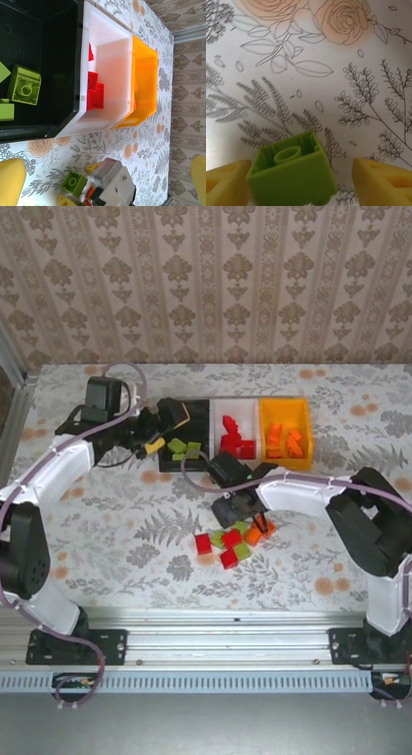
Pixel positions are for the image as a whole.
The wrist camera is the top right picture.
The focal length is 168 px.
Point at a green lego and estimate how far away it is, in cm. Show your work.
Position in the image: (291, 176)
Opposite edges: (251, 190), (328, 163)
Size in the image = √((328 − 251)² + (190 − 163)²) = 82 px
True size ≈ 3.1 cm
Distance = focal length × true size / size in the image = 168 × 3.1 / 82 = 6.4 cm
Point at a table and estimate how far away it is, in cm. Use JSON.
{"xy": [291, 51], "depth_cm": 8.9}
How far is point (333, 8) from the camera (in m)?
0.088
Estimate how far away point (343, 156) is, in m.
0.097
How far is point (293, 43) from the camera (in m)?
0.089
